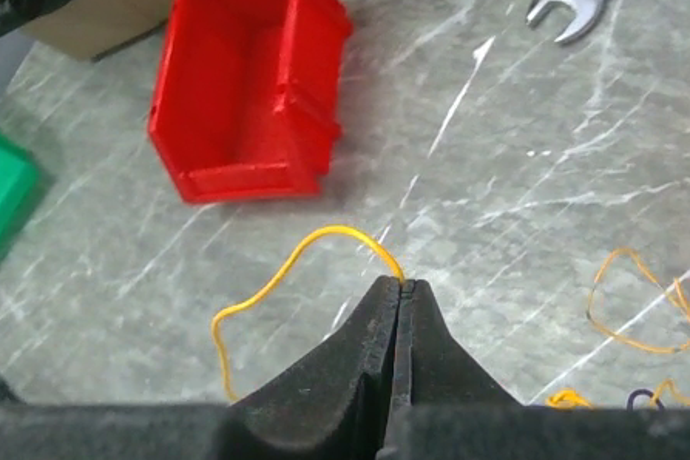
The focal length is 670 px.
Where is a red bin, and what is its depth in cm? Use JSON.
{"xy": [244, 131], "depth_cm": 55.3}
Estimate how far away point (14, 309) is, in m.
0.60
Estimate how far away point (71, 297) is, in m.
0.58
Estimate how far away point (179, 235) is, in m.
0.55
